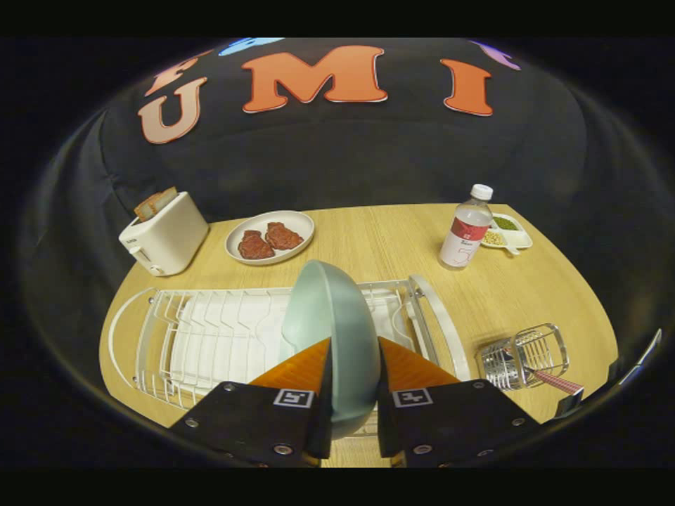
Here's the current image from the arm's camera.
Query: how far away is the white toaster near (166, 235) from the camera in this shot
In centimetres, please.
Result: approx. 37.0 cm
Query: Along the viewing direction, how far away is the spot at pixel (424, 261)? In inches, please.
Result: approx. 15.4 in
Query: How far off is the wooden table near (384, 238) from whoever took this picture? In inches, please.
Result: approx. 17.7 in
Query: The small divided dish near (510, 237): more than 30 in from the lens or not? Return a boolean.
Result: false
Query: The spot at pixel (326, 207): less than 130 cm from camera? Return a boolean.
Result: true
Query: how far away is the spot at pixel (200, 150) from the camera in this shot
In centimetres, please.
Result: approx. 45.4 cm
